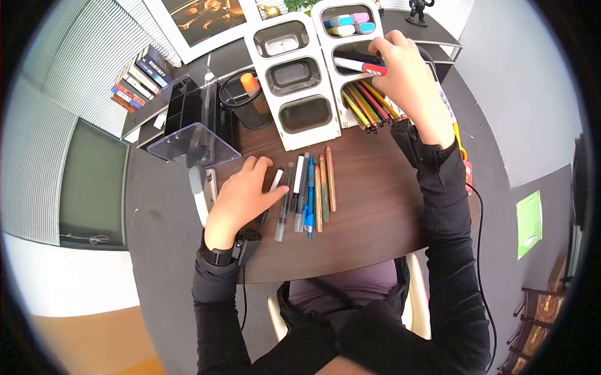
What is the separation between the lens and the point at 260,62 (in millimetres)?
244

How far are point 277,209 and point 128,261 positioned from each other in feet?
6.29

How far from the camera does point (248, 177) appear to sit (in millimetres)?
279

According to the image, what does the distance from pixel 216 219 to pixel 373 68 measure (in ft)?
0.99

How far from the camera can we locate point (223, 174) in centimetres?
37.8

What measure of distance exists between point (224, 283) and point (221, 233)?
91mm

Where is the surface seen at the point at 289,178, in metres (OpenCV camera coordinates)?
(-0.008, -0.007, 0.344)

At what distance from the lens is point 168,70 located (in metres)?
0.80

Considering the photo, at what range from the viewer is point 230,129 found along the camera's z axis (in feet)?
1.21

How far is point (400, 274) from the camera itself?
48.0 centimetres

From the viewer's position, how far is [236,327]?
264 mm

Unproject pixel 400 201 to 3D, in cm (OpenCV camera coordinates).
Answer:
(18.9, 3.3, 30.3)

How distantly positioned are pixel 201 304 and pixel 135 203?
1.66 metres

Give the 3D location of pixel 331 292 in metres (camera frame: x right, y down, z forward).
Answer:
(0.093, 0.273, 0.411)

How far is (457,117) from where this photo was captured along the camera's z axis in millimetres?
963

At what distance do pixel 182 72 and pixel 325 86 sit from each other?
1.01 m

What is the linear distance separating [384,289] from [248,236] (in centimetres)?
39.6

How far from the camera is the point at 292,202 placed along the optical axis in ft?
1.09
